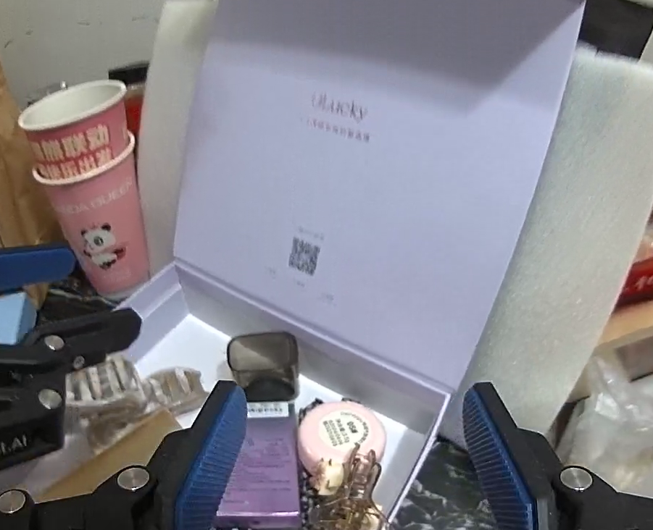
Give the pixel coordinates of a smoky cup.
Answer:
(261, 364)

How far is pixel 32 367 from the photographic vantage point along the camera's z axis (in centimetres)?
11.4

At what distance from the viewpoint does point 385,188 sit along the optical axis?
0.764 feet

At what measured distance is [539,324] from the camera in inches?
8.20

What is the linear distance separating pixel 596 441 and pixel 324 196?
19.1cm

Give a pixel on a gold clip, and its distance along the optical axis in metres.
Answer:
(349,500), 0.195 metres

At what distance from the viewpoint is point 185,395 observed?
0.28m

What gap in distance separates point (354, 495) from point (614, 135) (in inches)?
8.25

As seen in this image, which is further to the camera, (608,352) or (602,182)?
(608,352)

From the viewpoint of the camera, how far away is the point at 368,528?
0.18m

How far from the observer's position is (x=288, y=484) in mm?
221

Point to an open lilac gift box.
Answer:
(421, 428)

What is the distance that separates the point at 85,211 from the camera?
301 millimetres

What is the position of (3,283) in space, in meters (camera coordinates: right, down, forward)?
(-0.144, 0.008, 0.161)

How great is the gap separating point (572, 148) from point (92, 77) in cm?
61.5

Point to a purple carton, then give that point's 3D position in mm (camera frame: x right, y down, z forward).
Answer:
[259, 465], at (-39, 113, 232)

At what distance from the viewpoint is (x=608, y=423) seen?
0.508 feet

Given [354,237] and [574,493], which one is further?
[354,237]

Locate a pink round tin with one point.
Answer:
(343, 433)

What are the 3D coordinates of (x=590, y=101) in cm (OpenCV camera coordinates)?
(12.1, -7.7, 17.0)

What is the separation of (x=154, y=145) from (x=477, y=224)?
24.4cm

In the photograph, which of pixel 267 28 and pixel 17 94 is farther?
pixel 17 94
